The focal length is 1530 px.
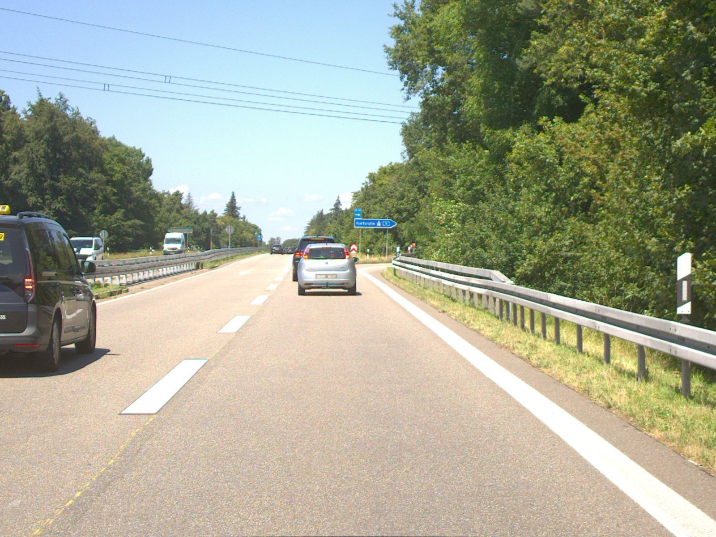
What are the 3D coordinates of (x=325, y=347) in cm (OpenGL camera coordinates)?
(-50, -122, -2369)

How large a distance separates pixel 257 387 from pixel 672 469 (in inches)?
274

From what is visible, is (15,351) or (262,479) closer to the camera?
(262,479)

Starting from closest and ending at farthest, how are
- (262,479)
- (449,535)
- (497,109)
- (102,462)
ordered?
(449,535)
(262,479)
(102,462)
(497,109)

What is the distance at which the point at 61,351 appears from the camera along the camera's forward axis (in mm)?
17131

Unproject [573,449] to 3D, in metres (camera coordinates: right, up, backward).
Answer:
(1.64, -1.37, -11.68)

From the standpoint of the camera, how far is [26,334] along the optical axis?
15416mm

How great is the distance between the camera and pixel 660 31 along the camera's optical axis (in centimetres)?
2233

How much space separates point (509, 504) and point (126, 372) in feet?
33.9

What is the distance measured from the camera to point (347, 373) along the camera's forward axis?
61.4 feet

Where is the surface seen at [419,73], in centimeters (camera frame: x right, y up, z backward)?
(267, 835, -6608)

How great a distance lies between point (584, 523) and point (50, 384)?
956 centimetres

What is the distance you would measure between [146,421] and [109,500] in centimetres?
417

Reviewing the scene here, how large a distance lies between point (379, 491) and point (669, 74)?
10.5 metres

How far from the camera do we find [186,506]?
903 centimetres

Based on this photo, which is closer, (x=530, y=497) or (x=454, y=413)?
(x=530, y=497)

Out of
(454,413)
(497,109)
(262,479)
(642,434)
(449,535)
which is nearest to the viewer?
(449,535)

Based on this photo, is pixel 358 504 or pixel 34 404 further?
pixel 34 404

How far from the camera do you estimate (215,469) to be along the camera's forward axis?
35.0 feet

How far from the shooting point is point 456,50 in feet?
164

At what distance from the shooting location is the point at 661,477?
10.4 meters

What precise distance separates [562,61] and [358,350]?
18.3 meters

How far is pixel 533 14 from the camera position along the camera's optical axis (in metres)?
48.4
